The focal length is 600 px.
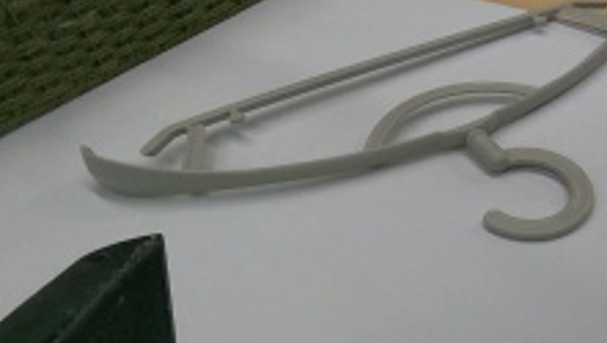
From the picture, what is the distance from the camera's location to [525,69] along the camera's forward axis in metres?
0.389

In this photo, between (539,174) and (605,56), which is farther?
(605,56)

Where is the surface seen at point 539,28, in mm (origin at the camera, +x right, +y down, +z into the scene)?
(173, -105, 428)

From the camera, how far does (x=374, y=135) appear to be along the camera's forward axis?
1.149 ft

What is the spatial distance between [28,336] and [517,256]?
23.9 cm

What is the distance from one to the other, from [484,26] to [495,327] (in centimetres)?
25.6

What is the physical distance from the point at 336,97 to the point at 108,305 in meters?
0.336

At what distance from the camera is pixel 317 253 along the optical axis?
29.5 centimetres

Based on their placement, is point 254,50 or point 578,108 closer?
point 578,108

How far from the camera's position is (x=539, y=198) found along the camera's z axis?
29.4cm

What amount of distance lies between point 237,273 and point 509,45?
25.8cm

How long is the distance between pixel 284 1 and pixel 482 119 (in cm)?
25.9

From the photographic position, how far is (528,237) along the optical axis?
0.273 m

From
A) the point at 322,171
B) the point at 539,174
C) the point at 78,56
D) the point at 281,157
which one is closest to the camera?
the point at 539,174

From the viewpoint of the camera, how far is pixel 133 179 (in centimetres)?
35.1

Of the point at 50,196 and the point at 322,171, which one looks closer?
the point at 322,171

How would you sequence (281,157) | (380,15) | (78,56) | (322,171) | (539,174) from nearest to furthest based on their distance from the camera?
(539,174) → (322,171) → (281,157) → (78,56) → (380,15)

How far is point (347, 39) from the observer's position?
1.528 ft

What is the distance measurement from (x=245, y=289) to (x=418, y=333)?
8.6cm

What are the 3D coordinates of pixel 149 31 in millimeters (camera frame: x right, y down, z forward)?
(-115, -106, 487)

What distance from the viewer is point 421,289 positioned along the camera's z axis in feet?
0.866

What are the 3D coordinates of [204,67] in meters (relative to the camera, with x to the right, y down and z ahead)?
(-0.072, -0.077, 0.470)

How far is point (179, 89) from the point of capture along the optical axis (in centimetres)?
44.9
